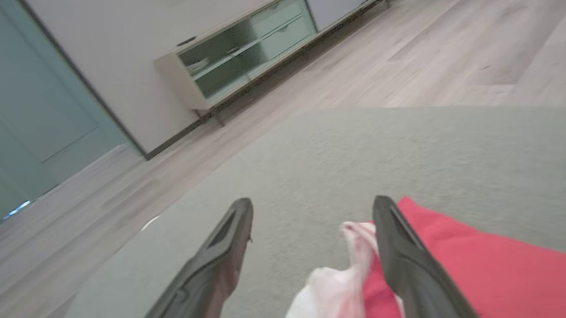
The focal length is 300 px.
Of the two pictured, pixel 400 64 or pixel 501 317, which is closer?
pixel 501 317

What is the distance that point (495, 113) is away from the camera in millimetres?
279

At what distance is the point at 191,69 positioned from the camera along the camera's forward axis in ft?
6.280

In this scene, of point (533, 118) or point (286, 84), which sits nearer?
point (533, 118)

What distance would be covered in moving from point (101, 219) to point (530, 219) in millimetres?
1839

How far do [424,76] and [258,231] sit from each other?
49.06 inches

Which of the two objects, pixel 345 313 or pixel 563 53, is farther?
pixel 563 53

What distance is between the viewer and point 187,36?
202.1 cm

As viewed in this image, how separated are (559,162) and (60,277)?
65.42 inches

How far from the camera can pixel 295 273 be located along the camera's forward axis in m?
0.224

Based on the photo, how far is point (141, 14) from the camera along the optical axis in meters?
1.861

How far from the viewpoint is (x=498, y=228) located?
0.171 metres

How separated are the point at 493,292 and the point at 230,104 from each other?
228.8cm

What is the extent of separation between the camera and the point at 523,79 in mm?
940

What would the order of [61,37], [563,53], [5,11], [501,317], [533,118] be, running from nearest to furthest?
1. [501,317]
2. [533,118]
3. [563,53]
4. [61,37]
5. [5,11]

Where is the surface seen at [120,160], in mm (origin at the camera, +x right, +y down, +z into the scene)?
(-1239, 19, 2395)

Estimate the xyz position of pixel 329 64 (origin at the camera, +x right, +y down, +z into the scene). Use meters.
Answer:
(0.313, -0.635, 2.054)

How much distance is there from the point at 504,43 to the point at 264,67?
1.357m

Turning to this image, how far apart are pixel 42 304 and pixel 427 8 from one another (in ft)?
9.074

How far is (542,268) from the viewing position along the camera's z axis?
0.139 meters

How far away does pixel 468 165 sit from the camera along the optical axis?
0.231m

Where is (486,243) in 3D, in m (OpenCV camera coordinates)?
(0.122, 0.050, 0.166)

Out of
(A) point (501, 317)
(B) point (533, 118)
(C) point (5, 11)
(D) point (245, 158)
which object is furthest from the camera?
(C) point (5, 11)
